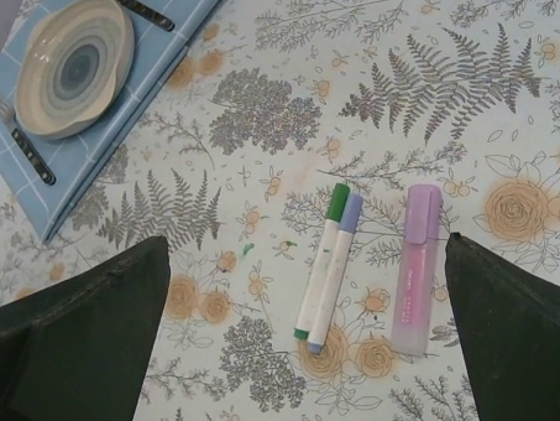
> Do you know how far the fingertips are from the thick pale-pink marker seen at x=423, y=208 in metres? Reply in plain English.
From the end effector fingertips to the thick pale-pink marker it is 0.208 meters.
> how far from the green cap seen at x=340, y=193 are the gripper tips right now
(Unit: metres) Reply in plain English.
Distance from the fingertips to the green cap seen at x=340, y=193: 0.237 meters.
